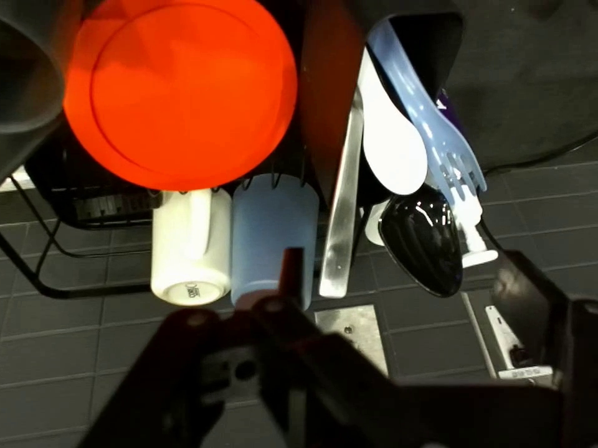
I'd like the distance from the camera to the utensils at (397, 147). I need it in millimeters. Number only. 263
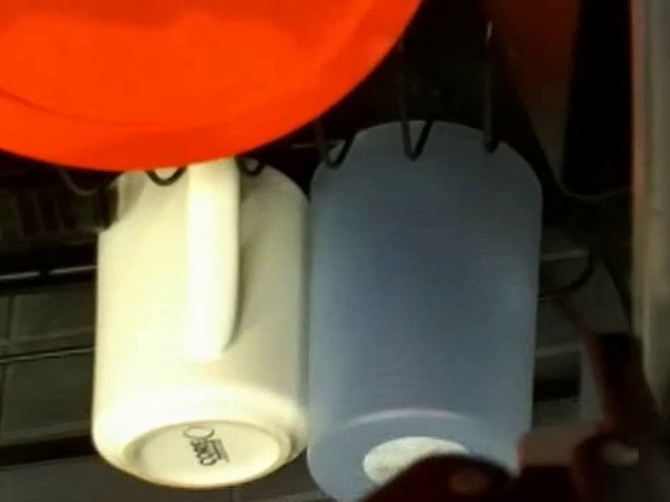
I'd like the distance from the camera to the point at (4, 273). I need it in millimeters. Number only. 436
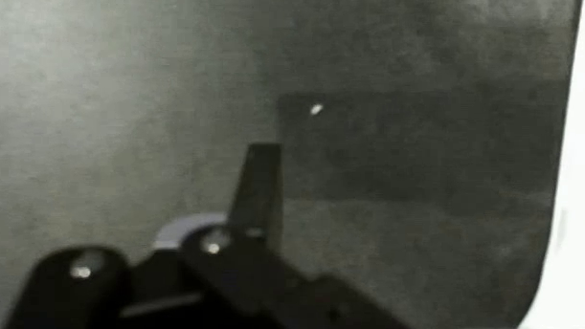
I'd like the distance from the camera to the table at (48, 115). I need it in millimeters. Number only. 177
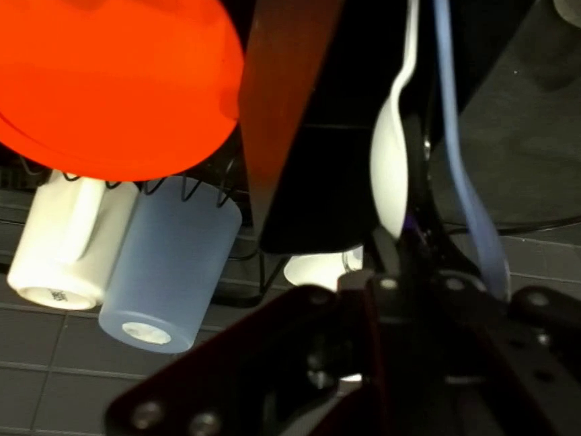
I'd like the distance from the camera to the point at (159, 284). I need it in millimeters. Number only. 354
